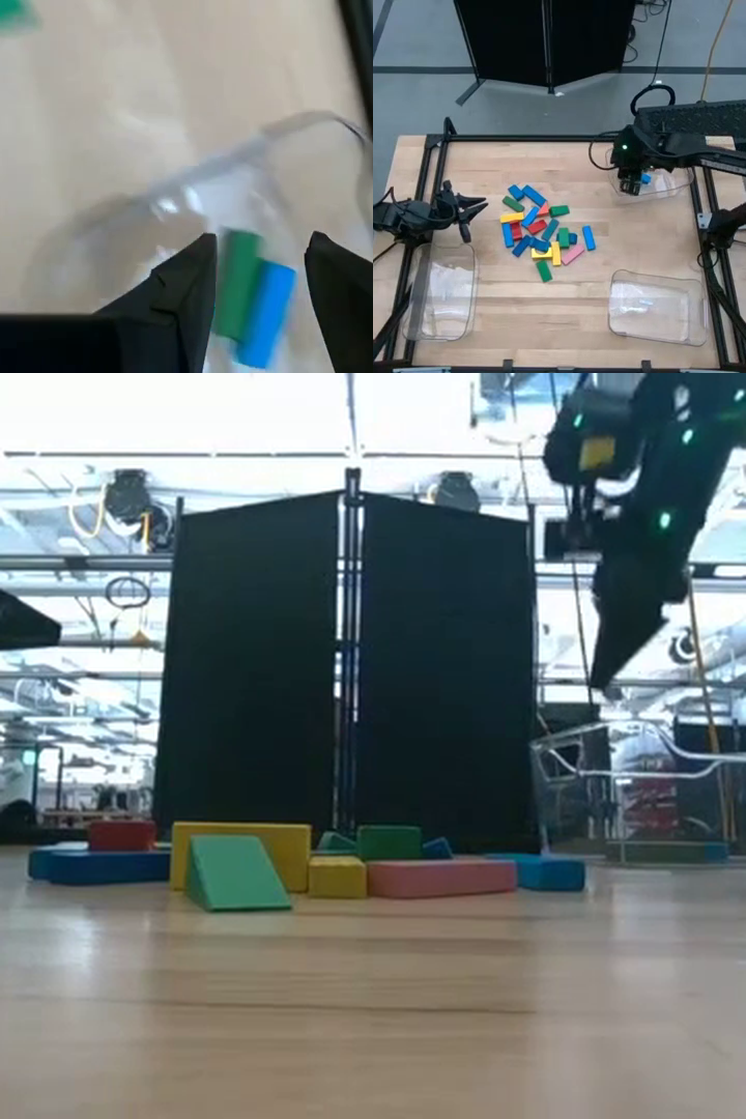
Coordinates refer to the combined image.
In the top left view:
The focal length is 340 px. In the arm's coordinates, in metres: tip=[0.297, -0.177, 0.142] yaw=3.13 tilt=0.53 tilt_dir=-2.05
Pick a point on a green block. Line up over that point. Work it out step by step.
Green block: at (237, 282)
Where the gripper would land: (199, 233)
Gap right in the image ≈ 0.027 m
Gap up in the image ≈ -0.036 m
Image right, in the arm's axes = (cos(yaw), sin(yaw)) = (cos(3.13), sin(3.13)) = (-1.000, 0.012)
Image up, in the arm's axes = (-sin(yaw), cos(yaw)) = (-0.012, -1.000)
Move = gap right × image right + gap up × image up = 0.027 × (-1.000, 0.012) + (-0.036) × (-0.012, -1.000) = (-0.027, 0.036) m
Goal = tip + move = (0.297, -0.177) + (-0.027, 0.036) = (0.270, -0.141) m
Distance to move = √((-0.027)² + 0.036²) = 0.045 m
Lined up already (within 0.02 m)? 0.045 ≥ 0.02, so no
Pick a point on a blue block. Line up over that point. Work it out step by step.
Blue block: at (268, 315)
Where the gripper would land: (199, 233)
Gap right in the image ≈ 0.050 m
Gap up in the image ≈ -0.059 m
Image right, in the arm's axes = (cos(yaw), sin(yaw)) = (cos(3.13), sin(3.13)) = (-1.000, 0.012)
Image up, in the arm's axes = (-sin(yaw), cos(yaw)) = (-0.012, -1.000)
Move = gap right × image right + gap up × image up = 0.050 × (-1.000, 0.012) + (-0.059) × (-0.012, -1.000) = (-0.049, 0.060) m
Goal = tip + move = (0.297, -0.177) + (-0.049, 0.060) = (0.248, -0.117) m
Distance to move = √((-0.049)² + 0.060²) = 0.077 m
Lined up already (within 0.02 m)? 0.077 ≥ 0.02, so no
